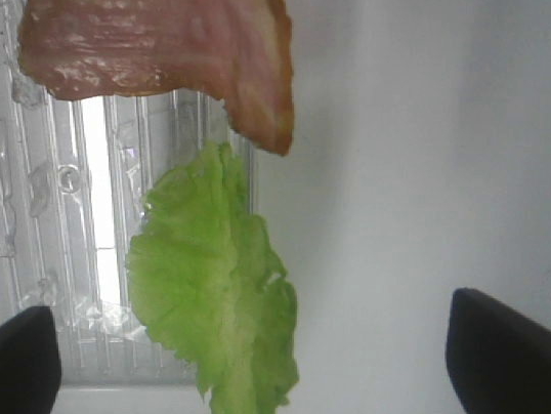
Operator: To get to the bacon located at (102, 34) in this view, which way must the lettuce located at (211, 293) slide, left or right?
Robot: left
Operator: which way does the bacon located at (102, 34) move in the image to get to the lettuce located at (211, 293), up or down?
Robot: down
